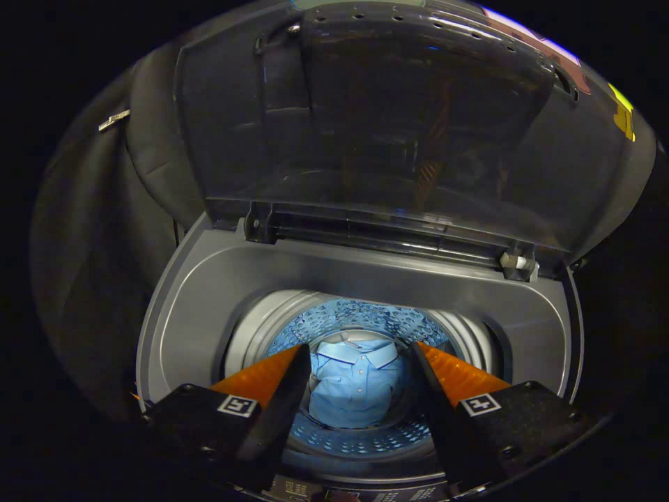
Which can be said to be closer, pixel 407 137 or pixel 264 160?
pixel 407 137

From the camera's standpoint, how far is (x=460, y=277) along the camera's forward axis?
156 millimetres

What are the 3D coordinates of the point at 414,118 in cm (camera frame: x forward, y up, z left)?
(11.3, 9.6, -4.6)

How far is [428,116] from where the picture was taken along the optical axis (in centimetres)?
10.9

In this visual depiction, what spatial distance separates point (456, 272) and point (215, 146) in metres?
0.234

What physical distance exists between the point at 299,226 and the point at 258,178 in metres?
0.059

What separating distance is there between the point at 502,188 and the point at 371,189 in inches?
3.98

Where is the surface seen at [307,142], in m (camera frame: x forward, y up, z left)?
(0.145, 0.088, 0.021)

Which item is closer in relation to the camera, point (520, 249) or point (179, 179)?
point (520, 249)

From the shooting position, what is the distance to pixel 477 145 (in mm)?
113

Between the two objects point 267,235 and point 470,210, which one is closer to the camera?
point 470,210

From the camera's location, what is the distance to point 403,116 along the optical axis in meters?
0.114

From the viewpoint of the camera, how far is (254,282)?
0.209m

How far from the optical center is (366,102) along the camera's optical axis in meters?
0.112

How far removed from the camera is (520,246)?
0.155 metres

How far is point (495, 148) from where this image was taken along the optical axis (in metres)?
0.109
